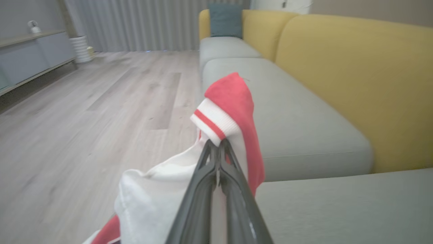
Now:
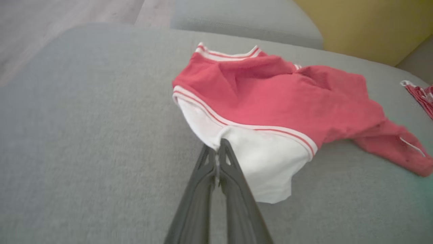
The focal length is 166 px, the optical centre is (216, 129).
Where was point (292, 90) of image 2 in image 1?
out of view
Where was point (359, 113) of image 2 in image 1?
out of view
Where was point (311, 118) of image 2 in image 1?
out of view
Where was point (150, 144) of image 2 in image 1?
out of view
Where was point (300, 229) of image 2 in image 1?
out of view
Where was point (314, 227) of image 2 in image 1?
out of view
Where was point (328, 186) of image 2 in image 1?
out of view
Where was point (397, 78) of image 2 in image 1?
out of view
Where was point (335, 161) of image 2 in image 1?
out of view
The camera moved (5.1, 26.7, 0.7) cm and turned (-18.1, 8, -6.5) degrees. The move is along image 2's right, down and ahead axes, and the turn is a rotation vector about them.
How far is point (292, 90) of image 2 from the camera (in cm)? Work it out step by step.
In image 1: out of view, so can't triangulate
Estimated depth ≈ 19.4 cm
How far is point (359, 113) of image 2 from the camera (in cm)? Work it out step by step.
In image 1: out of view, so can't triangulate
Estimated depth ≈ 21.5 cm
